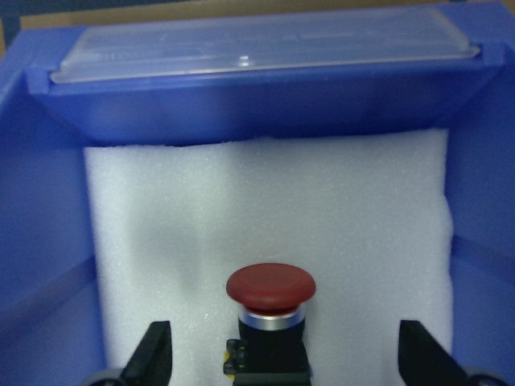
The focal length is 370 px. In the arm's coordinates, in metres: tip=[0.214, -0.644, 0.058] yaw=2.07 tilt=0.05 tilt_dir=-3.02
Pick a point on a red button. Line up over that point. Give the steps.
Red button: at (270, 289)
Spot straight below the gripper: (288, 328)
Offset right in the image: about -0.007 m
Offset up in the image: about 0.020 m
Image right, in the arm's axes = (cos(yaw), sin(yaw)) = (cos(2.07), sin(2.07)) = (-0.479, 0.878)
Image up, in the arm's axes = (-sin(yaw), cos(yaw)) = (-0.878, -0.479)
Move = offset right * image right + offset up * image up = -0.007 * (-0.479, 0.878) + 0.020 * (-0.878, -0.479) = (-0.014, -0.016) m
Goal = tip + move = (0.214, -0.644) + (-0.014, -0.016) = (0.200, -0.660) m
Distance to move = sqrt((-0.014)^2 + (-0.016)^2) = 0.021 m
Lined up before the move (within 0.02 m)? 0.021 >= 0.02, so no
